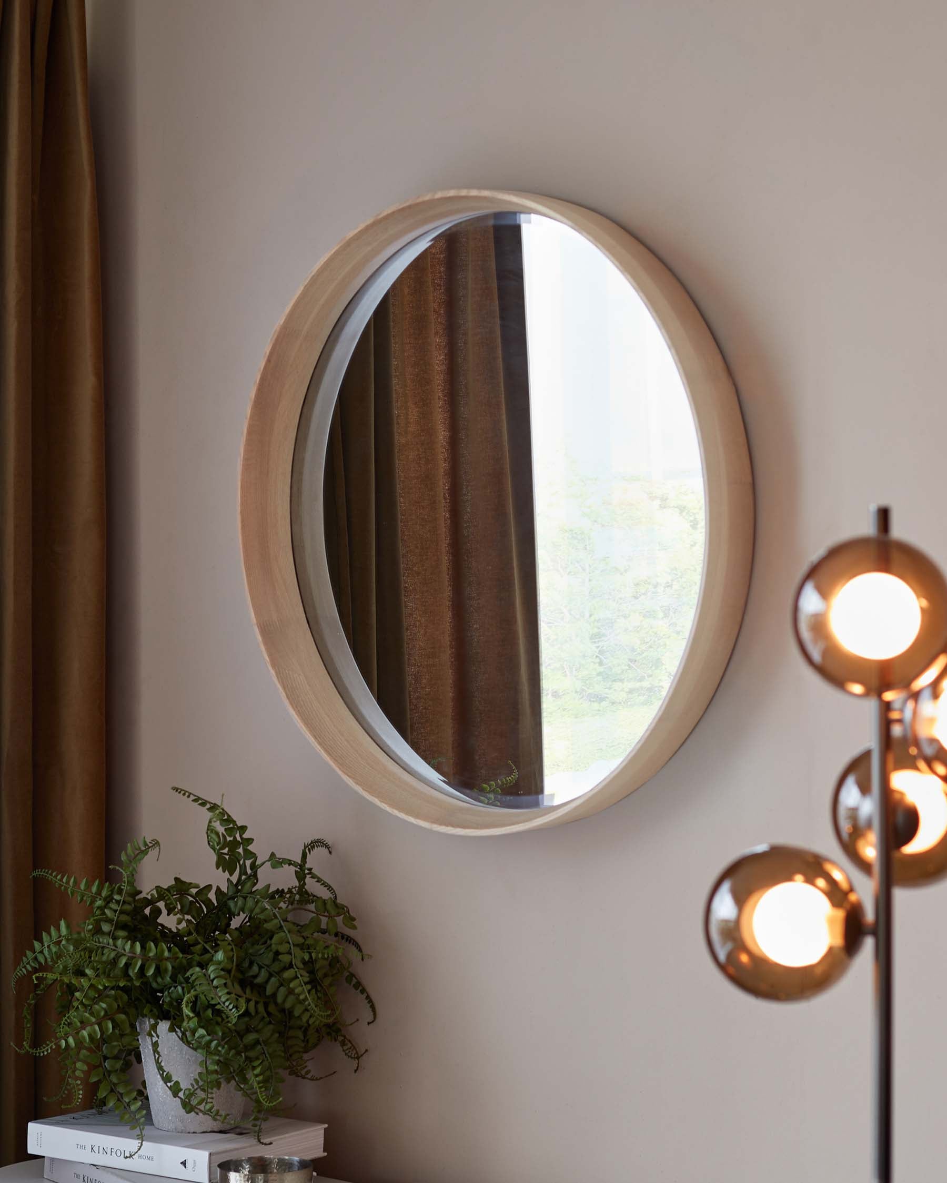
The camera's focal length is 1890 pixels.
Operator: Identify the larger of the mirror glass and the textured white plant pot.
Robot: mirror glass
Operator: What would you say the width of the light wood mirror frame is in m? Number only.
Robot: 0.7
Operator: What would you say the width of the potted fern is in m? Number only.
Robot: 0.4
